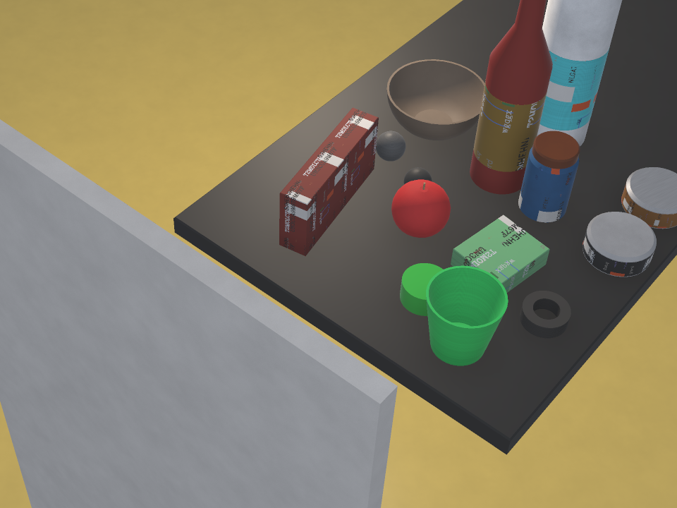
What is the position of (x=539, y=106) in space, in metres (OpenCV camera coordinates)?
(0.245, -0.179, 1.396)

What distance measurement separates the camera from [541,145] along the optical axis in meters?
1.392

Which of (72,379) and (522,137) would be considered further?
(522,137)

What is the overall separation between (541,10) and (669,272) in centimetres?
121.8

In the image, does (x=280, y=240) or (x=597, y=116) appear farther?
(x=597, y=116)

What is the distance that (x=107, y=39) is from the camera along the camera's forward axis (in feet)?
9.328

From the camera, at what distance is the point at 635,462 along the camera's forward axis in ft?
6.797

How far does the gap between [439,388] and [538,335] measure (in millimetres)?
142

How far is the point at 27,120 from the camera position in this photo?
103.39 inches

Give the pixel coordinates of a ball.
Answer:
[391,146]

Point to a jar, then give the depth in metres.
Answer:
[549, 176], 1.392 metres

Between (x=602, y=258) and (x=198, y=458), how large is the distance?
58.4 cm

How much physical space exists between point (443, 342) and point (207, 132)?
1.470 meters

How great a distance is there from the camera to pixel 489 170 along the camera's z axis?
1465mm

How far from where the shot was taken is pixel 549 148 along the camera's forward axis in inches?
54.68

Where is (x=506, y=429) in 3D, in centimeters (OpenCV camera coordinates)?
(18.2, 19.0, 124.0)

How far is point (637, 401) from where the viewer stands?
7.098ft

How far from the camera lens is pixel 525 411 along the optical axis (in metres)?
1.257

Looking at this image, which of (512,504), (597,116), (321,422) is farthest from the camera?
(512,504)
